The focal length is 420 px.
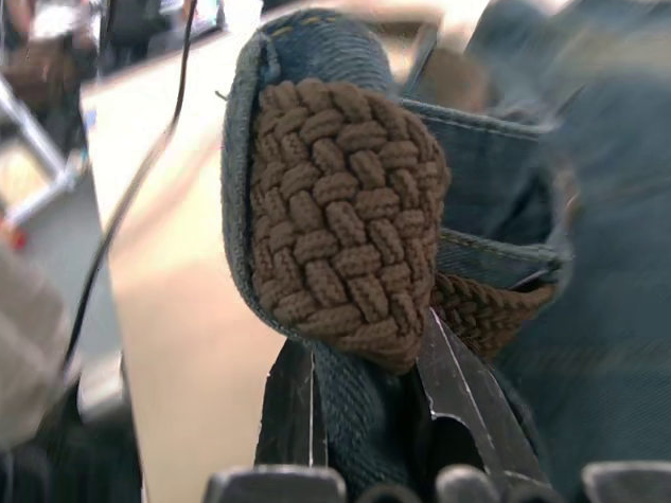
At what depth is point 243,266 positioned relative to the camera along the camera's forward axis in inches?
2.46

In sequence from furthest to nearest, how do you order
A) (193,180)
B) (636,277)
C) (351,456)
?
(193,180) > (636,277) > (351,456)

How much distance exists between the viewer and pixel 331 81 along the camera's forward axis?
0.205 feet

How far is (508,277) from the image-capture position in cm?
10.9

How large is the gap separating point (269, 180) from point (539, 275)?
81 mm

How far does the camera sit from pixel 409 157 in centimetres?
6.1

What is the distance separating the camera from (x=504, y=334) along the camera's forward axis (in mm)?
112

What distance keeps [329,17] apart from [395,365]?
2.22 inches

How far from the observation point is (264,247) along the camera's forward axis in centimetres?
6.1

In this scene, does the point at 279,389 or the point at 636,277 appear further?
the point at 636,277

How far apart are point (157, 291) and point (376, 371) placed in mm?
207

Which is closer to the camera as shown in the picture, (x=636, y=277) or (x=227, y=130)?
(x=227, y=130)

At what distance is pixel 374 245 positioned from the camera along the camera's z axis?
0.059 m

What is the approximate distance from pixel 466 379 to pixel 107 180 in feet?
1.168

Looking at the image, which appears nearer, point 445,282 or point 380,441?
point 380,441

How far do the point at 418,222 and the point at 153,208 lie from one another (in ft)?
0.923

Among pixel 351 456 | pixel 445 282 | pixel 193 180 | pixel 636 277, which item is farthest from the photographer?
pixel 193 180

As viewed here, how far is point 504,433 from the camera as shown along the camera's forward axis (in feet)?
0.189

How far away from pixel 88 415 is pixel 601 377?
1.185ft

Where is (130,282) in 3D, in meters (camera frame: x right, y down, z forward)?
(-0.123, 0.019, 0.248)

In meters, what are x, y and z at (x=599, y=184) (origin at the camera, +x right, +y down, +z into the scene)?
(0.129, -0.032, 0.200)

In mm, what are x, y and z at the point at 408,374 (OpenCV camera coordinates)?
(12, 20, 66)

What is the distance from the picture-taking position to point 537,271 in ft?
0.356
